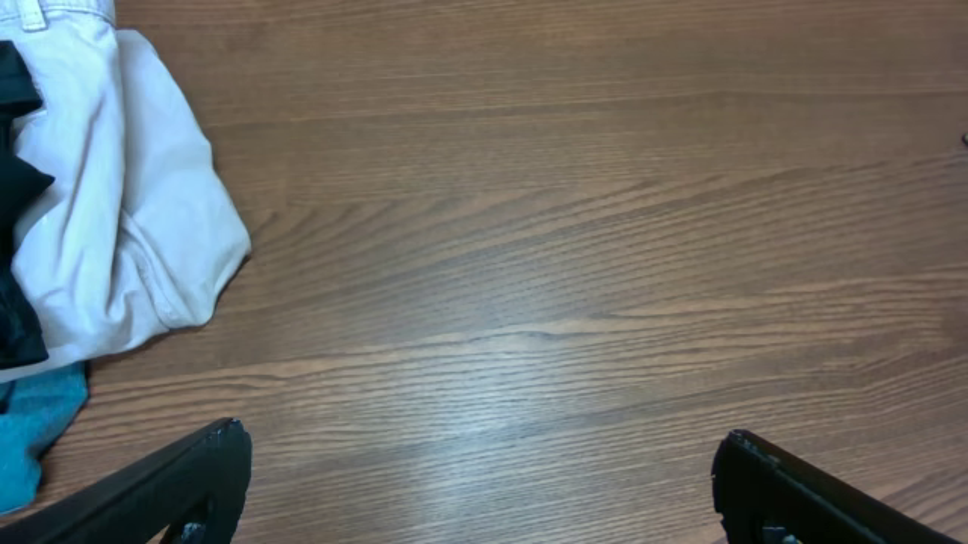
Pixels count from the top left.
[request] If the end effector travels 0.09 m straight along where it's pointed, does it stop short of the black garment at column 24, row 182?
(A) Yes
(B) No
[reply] A
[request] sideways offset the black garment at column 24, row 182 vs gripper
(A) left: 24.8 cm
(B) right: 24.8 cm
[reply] A
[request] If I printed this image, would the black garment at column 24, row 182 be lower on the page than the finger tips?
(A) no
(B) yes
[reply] A
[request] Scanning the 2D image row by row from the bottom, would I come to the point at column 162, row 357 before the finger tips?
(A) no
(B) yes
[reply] A
